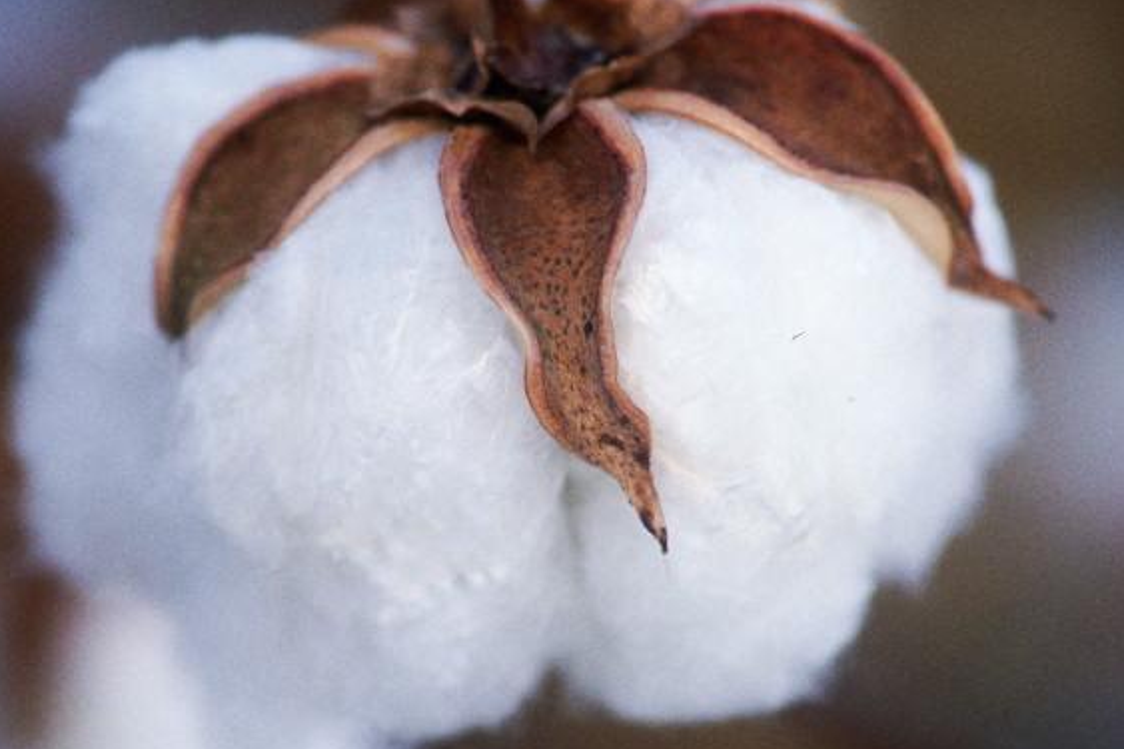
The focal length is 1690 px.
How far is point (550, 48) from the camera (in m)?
0.135
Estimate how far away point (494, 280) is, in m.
0.113
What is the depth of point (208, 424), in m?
0.124
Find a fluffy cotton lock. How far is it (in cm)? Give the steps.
Location: (440, 462)
Opposite edges: (16, 398), (991, 462)
Span in the image = sqrt((991 - 16)^2 + (462 - 398)^2) = 977 px
Actual span: about 7.2 cm
Distance from the camera = focal length * actual span / span in the image = 1690 * 7.2 / 977 = 12.5 cm
